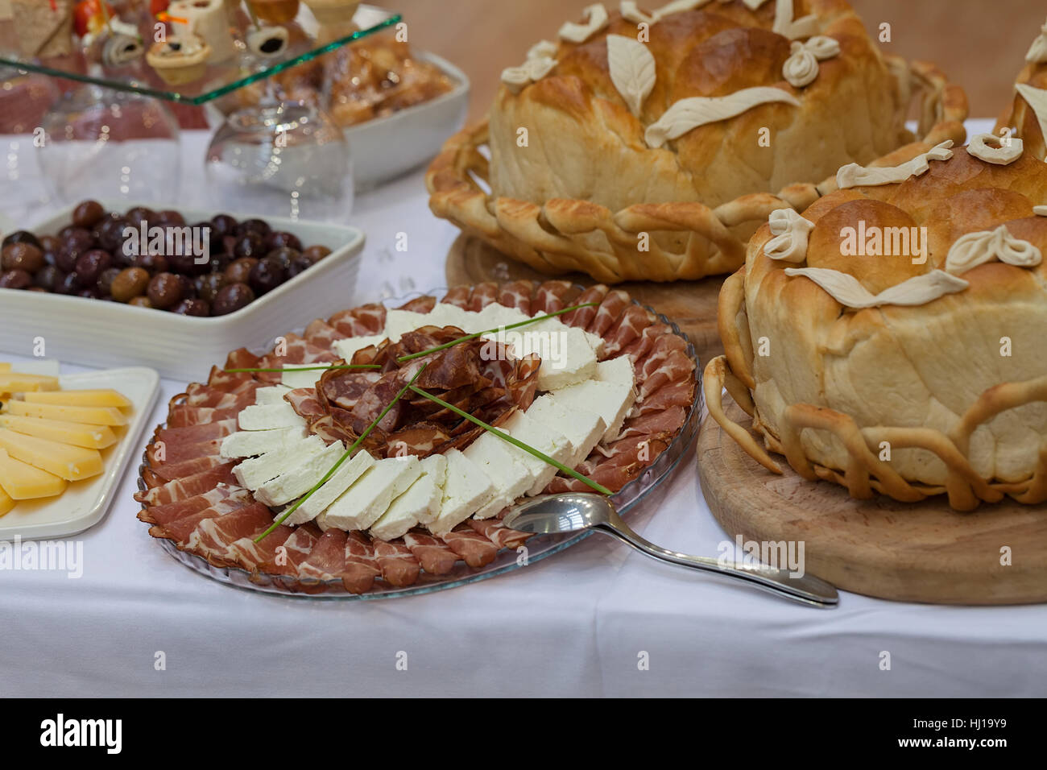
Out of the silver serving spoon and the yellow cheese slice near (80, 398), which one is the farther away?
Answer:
The yellow cheese slice.
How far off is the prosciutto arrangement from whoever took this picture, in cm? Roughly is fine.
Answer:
95cm.
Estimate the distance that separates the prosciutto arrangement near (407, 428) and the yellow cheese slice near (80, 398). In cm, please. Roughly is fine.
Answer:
25cm.
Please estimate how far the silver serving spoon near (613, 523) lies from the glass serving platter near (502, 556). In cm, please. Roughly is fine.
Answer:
6cm.
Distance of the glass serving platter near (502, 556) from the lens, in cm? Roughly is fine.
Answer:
88cm.
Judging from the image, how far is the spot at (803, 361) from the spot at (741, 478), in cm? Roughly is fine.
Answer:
9cm.
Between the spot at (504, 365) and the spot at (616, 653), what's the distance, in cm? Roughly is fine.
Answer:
21cm.
